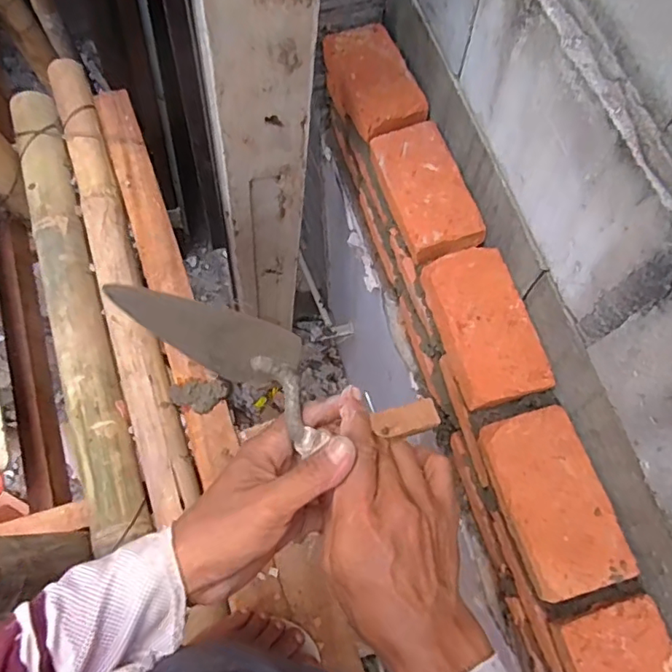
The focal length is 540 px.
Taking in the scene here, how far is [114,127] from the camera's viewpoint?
2.795 feet

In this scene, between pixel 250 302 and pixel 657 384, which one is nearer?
pixel 657 384

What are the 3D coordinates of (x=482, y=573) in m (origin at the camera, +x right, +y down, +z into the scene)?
(0.228, 0.370, 0.841)

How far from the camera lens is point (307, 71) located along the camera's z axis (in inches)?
27.12

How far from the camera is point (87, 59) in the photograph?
2.19 m

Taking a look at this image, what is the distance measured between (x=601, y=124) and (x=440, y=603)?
409 mm

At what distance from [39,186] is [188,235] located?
1.27 meters

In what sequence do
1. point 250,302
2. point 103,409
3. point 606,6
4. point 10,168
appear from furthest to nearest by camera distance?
1. point 250,302
2. point 10,168
3. point 103,409
4. point 606,6

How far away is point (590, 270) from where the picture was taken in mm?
544

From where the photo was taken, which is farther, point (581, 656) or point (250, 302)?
point (250, 302)

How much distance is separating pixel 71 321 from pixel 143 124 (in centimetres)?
109.9

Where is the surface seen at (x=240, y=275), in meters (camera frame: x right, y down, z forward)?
(-0.201, -0.127, 1.130)

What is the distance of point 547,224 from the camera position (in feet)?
1.97

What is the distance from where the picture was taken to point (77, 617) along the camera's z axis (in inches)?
11.49

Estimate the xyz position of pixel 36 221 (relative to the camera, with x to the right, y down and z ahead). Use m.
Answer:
(-0.431, -0.165, 0.777)

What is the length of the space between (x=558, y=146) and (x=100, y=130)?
0.68 meters

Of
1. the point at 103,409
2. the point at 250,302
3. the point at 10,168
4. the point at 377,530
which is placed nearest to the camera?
the point at 377,530

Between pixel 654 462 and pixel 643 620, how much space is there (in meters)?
0.18

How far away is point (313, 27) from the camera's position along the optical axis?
622 millimetres

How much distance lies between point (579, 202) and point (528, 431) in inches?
10.64

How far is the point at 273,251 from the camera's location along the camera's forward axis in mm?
1094

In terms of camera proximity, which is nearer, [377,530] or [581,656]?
[377,530]

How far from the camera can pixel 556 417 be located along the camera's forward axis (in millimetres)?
650
